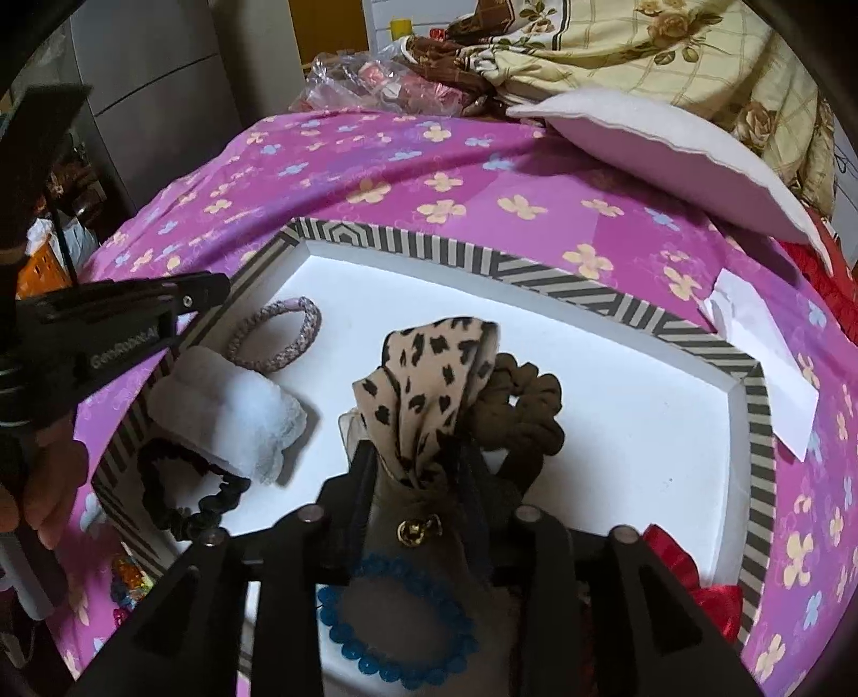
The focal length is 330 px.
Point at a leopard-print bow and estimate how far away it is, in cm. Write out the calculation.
Location: (429, 386)
Edge pixels: (382, 467), (451, 317)
Span in the image = √((451 - 382)² + (467 - 317)²) = 165 px
Actual span ≈ 6.2 cm
Distance = focal length · actual span / span in the image = 330 · 6.2 / 165 = 12.4 cm
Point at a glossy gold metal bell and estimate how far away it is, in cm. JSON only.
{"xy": [410, 531], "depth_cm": 11.8}
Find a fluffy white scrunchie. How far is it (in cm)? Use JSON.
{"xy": [241, 423], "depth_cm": 12.3}
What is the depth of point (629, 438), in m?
0.138
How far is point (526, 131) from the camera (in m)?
0.363
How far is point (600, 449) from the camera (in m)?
0.138
